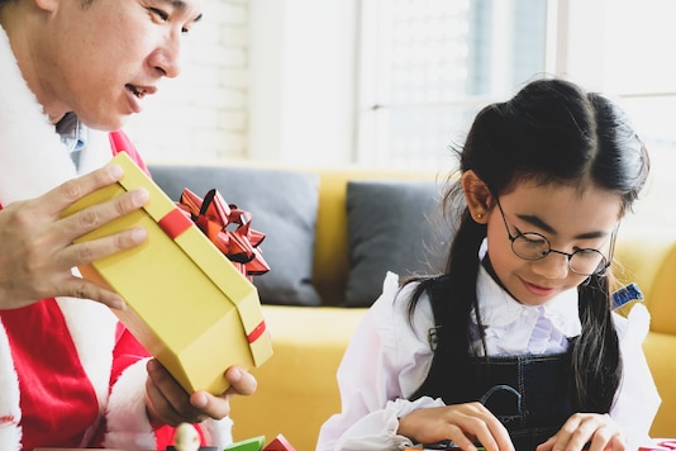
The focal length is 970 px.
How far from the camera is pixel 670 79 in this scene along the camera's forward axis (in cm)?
365

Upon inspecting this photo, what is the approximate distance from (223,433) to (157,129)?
3.39m

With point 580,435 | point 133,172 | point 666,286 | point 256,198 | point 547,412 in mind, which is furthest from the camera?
point 256,198

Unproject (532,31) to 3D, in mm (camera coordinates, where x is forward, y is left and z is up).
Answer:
(4140, -821, 822)

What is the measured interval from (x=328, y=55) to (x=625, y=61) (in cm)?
147

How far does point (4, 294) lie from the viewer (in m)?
0.98

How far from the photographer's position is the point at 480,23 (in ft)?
14.5

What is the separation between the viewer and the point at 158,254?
897 millimetres

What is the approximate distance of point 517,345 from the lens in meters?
1.48

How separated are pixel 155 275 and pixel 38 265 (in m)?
0.13

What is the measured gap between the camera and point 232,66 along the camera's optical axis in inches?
183

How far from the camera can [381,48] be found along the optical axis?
4812 millimetres

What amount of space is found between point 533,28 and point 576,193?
2944mm

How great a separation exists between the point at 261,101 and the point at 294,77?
0.20 meters

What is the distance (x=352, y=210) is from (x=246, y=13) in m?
1.82

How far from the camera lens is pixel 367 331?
60.0 inches

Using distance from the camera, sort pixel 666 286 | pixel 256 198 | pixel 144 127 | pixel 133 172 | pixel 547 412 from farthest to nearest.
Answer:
pixel 144 127 > pixel 256 198 > pixel 666 286 > pixel 547 412 > pixel 133 172

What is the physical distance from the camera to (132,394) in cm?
124

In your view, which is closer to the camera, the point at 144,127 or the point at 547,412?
the point at 547,412

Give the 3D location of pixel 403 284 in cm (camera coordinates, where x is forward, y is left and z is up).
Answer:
(156, -10, -9)

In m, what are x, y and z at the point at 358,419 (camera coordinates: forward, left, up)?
(1.46, -0.03, -0.29)

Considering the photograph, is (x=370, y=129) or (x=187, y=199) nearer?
(x=187, y=199)
